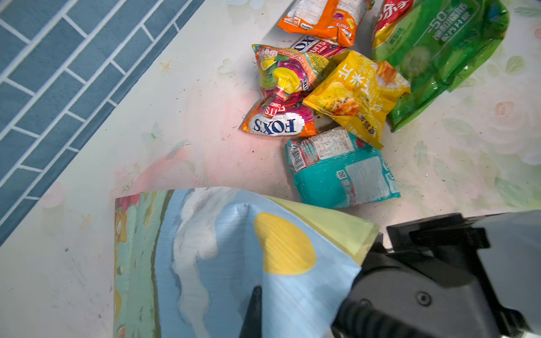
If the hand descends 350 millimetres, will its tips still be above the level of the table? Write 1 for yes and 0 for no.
0
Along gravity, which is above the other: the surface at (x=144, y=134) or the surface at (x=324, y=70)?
the surface at (x=324, y=70)
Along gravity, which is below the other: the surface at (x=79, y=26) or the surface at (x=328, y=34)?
the surface at (x=328, y=34)
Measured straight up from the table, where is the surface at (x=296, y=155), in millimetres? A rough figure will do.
around 42 millimetres
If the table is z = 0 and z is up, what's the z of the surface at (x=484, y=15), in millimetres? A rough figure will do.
around 112 millimetres
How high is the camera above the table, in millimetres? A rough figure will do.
around 320 millimetres
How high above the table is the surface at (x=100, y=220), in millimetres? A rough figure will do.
around 0 millimetres
